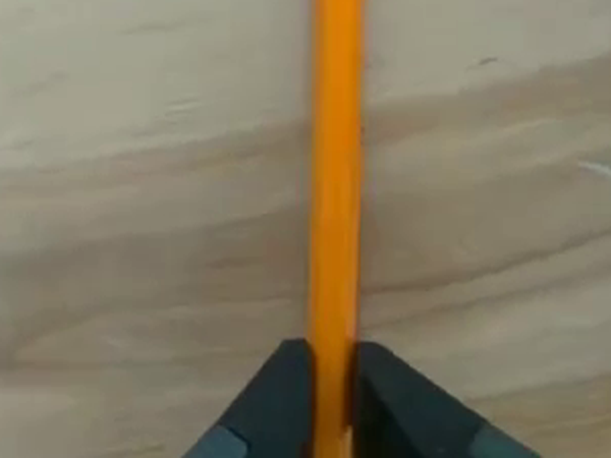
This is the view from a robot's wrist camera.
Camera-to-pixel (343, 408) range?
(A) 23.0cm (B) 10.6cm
B
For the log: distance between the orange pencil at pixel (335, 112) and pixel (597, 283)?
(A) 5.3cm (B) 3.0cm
A
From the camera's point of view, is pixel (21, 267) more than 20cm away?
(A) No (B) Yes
A
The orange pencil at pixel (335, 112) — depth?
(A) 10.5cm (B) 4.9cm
A
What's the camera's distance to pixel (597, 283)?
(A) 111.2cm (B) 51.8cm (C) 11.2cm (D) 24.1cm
C
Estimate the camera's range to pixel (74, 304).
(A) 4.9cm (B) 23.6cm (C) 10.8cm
C
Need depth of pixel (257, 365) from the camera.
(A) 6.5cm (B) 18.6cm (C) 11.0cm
C
